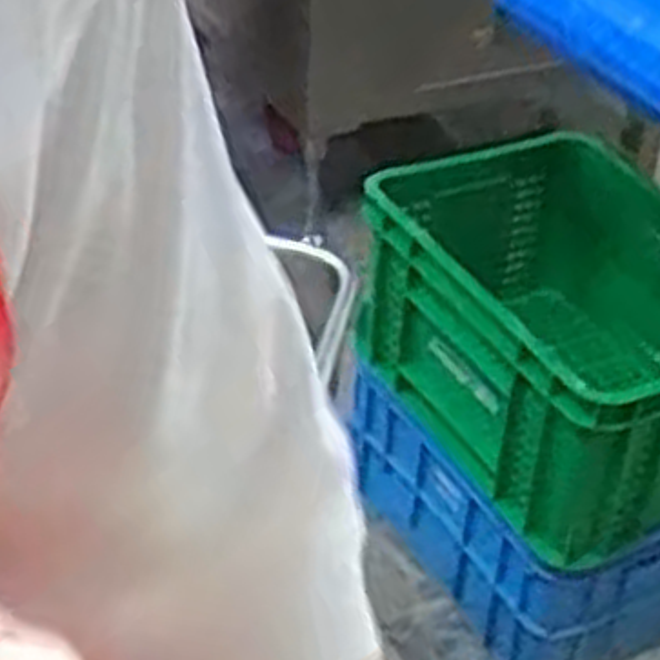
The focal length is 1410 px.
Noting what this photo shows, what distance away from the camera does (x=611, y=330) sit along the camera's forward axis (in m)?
1.895

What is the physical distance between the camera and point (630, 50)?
4.581 feet

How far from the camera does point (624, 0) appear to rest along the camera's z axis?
1.429 metres

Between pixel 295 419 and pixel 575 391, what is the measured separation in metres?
1.084

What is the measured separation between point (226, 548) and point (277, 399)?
0.044 metres

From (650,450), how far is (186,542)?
1164mm

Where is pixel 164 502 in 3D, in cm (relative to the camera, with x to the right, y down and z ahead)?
(-4.5, 4.7, 38.6)

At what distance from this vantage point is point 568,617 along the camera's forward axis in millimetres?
1621

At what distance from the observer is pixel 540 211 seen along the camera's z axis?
194.3cm

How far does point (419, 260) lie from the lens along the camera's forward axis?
5.554ft

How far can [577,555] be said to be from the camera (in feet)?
4.973

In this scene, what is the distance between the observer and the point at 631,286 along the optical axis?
1.873m

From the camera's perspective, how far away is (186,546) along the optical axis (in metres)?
0.390

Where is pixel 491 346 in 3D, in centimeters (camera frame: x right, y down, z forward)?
(18.4, 1.9, 159.4)

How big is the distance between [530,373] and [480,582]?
0.341 metres

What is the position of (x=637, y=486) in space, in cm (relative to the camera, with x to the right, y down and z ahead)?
(33.5, 17.0, 150.9)
